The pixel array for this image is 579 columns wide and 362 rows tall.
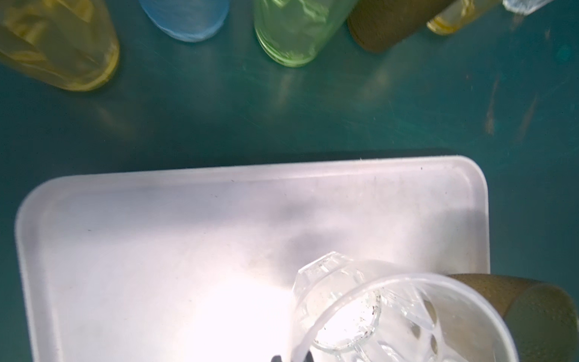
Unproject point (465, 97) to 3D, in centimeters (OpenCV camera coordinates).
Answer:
(17.4, -7.5, 26.5)

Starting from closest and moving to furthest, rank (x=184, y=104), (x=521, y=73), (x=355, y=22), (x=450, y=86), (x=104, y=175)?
(x=104, y=175) → (x=184, y=104) → (x=355, y=22) → (x=450, y=86) → (x=521, y=73)

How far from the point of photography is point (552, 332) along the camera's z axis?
0.561ft

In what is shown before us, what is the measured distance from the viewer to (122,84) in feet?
0.646

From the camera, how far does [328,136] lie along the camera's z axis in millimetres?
229

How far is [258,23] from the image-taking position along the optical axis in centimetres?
20.5

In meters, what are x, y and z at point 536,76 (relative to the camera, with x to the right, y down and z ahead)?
(0.259, -0.100, 0.288)

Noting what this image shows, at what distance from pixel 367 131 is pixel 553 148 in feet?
0.729

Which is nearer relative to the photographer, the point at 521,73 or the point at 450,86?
the point at 450,86

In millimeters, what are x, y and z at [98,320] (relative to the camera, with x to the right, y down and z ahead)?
(-141, 95, 171)

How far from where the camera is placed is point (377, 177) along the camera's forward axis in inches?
9.14

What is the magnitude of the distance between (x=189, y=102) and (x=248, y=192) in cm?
7.9

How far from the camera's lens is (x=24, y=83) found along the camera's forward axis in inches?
7.22

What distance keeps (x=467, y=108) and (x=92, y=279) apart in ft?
1.174

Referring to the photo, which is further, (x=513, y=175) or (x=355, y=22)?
(x=513, y=175)

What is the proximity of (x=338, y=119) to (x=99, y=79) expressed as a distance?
182mm

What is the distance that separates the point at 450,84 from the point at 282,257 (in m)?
0.225

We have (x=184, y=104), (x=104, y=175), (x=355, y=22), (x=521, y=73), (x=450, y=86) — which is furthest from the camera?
(x=521, y=73)

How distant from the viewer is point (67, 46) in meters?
0.147

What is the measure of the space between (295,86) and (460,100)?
0.168 meters

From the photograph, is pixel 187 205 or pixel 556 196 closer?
pixel 187 205

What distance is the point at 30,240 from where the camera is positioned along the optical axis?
165 millimetres

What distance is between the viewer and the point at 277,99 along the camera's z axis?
222mm
